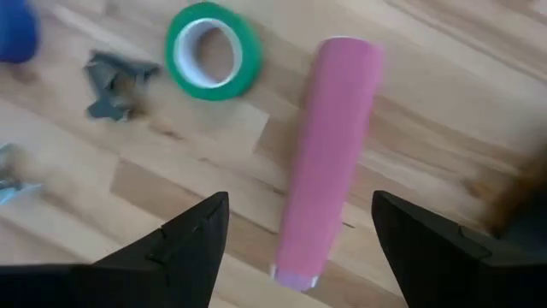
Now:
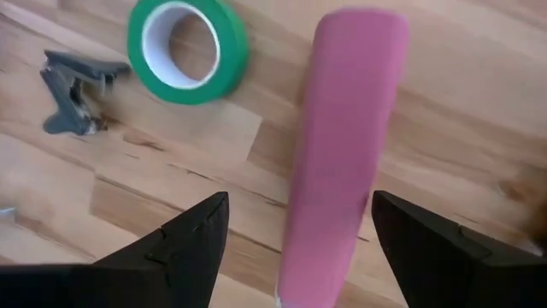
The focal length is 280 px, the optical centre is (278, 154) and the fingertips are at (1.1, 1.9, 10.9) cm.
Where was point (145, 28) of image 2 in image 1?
[179, 36]
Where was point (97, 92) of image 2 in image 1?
[133, 87]
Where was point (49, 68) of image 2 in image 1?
[93, 64]
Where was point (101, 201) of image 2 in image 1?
[121, 182]
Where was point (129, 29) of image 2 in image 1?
[167, 36]
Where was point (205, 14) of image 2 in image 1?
[230, 28]
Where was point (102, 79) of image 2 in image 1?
[139, 76]
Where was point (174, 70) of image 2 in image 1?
[200, 72]
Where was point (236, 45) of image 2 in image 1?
[251, 55]
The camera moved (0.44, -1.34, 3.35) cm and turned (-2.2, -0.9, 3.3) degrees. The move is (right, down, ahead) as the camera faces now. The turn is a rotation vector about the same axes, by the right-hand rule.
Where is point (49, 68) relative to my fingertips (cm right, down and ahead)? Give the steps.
In image 1: (93, 64)
Lens distortion: small
Corrected for the turn = (93, 64) rotated by (2.2, 0.9, -3.3) degrees = (92, 64)
Shift in x = 92 - 49 = 43 px
Pixels from centre = 92 - 278 = -186 px
Depth = (focal length · move right - pixels from centre · move ahead) / shift = (280 · 0.44 - (-186) · 3.35) / 43 = (123.2 - (-623.1)) / 43 = 746.3 / 43 = 17.4 cm
Right of the camera ≈ -14.5 cm
Down from the camera ≈ -5.5 cm
From the fingertips = (right, down, depth) - fingertips = (-14.5, -5.5, 17.4) - (1.1, 1.9, 10.9) = (-15.6, -7.4, 6.5) cm
Would closing now pinch that exact spot? no
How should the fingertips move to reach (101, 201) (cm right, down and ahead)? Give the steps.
In image 1: (121, 182)
Lens distortion: small
Corrected for the turn = (121, 182) rotated by (2.2, 0.9, -3.3) degrees = (129, 180)
Shift in x = 129 - 101 = 28 px
Pixels from centre = 129 - 278 = -149 px
Depth = (focal length · move right - pixels from centre · move ahead) / shift = (280 · 0.44 - (-149) · 3.35) / 28 = (123.2 - (-499.15)) / 28 = 622.35 / 28 = 22.2 cm
Right of the camera ≈ -14.3 cm
Down from the camera ≈ 3.8 cm
From the fingertips = (right, down, depth) - fingertips = (-14.3, 3.8, 22.2) - (1.1, 1.9, 10.9) = (-15.4, 1.9, 11.3) cm
Would closing now pinch that exact spot? no
